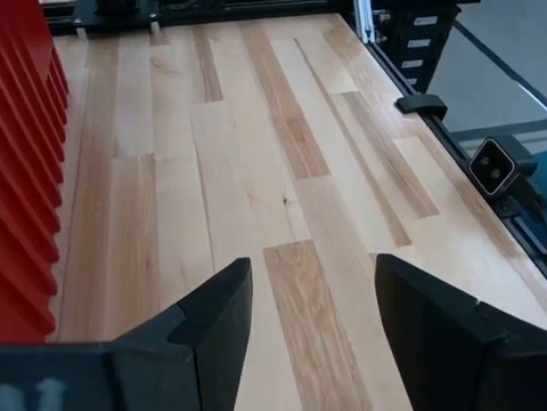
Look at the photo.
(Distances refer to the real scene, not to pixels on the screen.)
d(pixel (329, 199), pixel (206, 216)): 124 millimetres
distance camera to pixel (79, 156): 407 millimetres
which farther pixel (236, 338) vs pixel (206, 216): pixel (206, 216)
